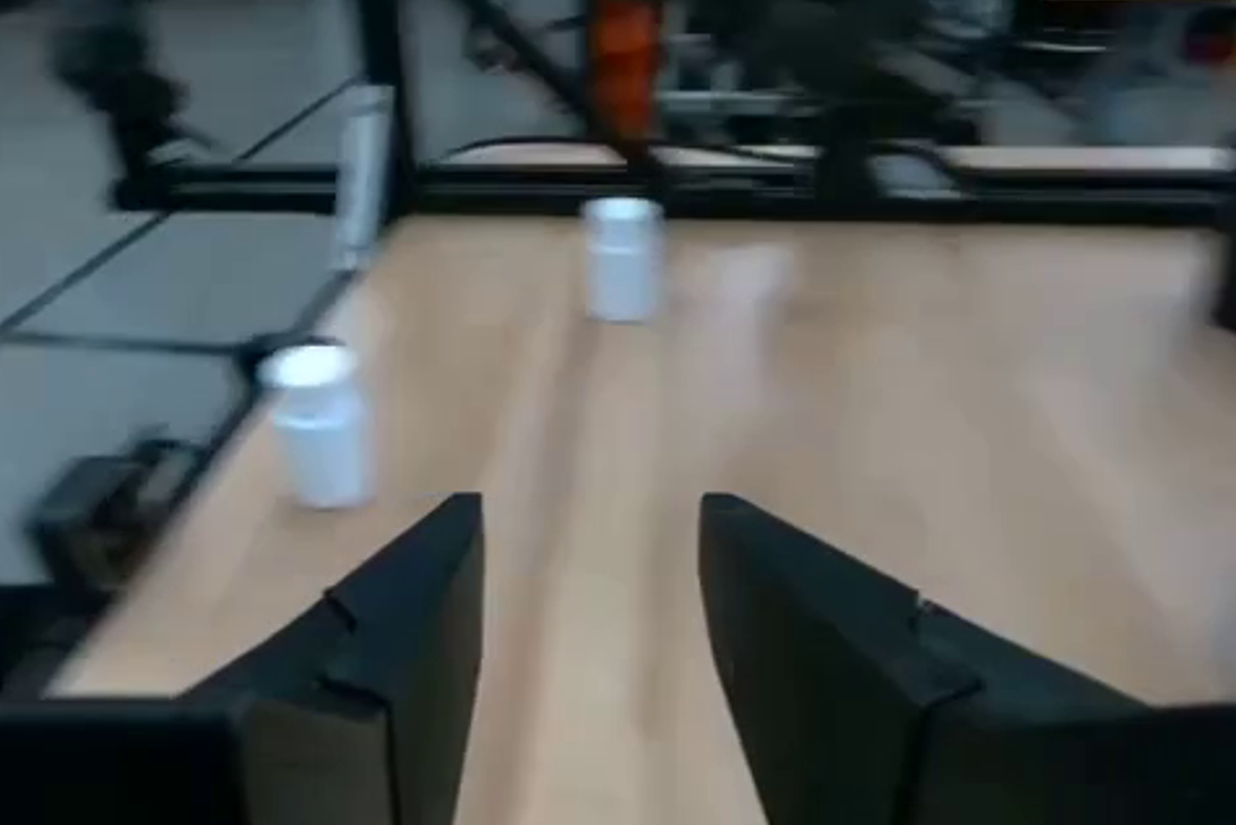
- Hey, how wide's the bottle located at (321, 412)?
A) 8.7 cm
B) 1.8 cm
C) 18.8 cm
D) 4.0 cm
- D
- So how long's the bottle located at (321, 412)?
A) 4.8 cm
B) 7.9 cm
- B
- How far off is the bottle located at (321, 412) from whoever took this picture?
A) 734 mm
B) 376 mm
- B
